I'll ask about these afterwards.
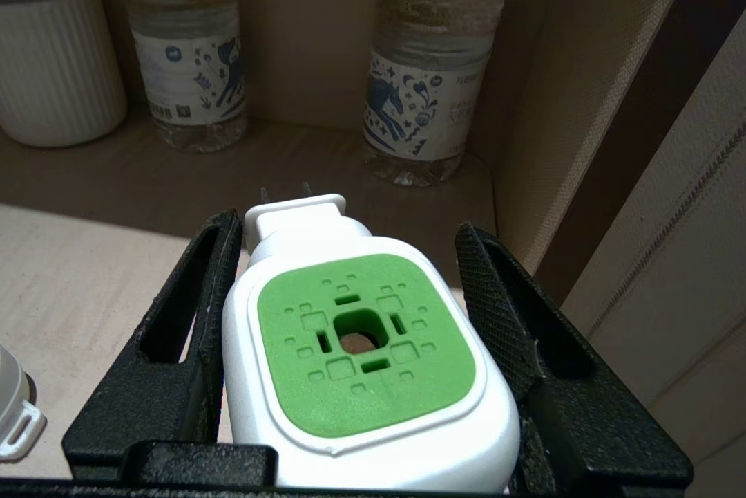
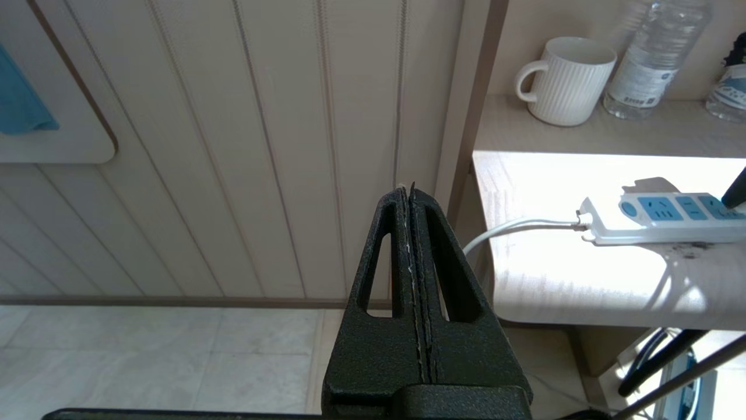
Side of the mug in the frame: right.
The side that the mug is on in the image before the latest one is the left.
